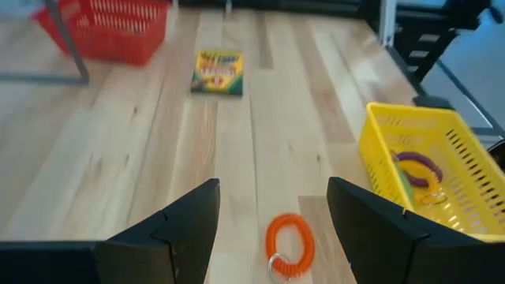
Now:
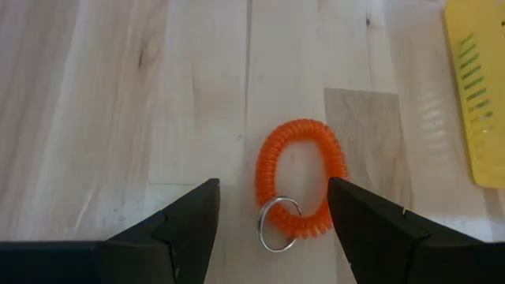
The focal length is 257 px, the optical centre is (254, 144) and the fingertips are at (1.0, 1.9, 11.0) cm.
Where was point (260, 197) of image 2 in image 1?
[268, 256]
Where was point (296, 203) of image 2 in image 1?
[288, 257]
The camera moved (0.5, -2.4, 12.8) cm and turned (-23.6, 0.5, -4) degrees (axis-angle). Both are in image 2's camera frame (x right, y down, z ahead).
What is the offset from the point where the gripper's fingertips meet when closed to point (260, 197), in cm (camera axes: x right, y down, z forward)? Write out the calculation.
Same point in image 1: (268, 256)
Lens distortion: small
Without the rotation = (268, 256) rotated by (23.6, -0.5, 4) degrees = (261, 144)
Disparity in y = 144 - 197 = -53 px
Pixels from centre = 144 - 144 = 0 px
Depth = (focal length · move down - pixels from centre · move ahead) / disparity = (257 · (-2.4) - 0 · 12.8) / (-53) = (-616.8 - 0) / (-53) = -616.8 / (-53) = 11.6 cm
Right of the camera = (x - centre x) · depth / focal length = (260 - 254) · 11.6 / 257 = 0.3 cm
Down from the camera = (y - centre y) · depth / focal length = (197 - 144) · 11.6 / 257 = 2.4 cm
From the fingertips = (right, down, depth) - fingertips = (0.3, 2.4, 11.6) - (1.0, 1.9, 11.0) = (-0.7, 0.5, 0.6) cm
Would the fingertips close on that exact spot? yes
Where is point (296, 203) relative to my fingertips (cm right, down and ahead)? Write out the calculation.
Same point in image 1: (288, 257)
Lens distortion: small
Without the rotation = (288, 257) rotated by (23.6, -0.5, 4) degrees = (279, 146)
Disparity in y = 146 - 203 = -57 px
Pixels from centre = 146 - 144 = 2 px
Depth = (focal length · move down - pixels from centre · move ahead) / disparity = (257 · (-2.4) - 2 · 12.8) / (-57) = (-616.8 - 25.6) / (-57) = -642.4 / (-57) = 11.3 cm
Right of the camera = (x - centre x) · depth / focal length = (296 - 254) · 11.3 / 257 = 1.8 cm
Down from the camera = (y - centre y) · depth / focal length = (203 - 144) · 11.3 / 257 = 2.6 cm
From the fingertips = (right, down, depth) - fingertips = (1.8, 2.6, 11.3) - (1.0, 1.9, 11.0) = (0.8, 0.7, 0.3) cm
Would the fingertips close on that exact spot? yes
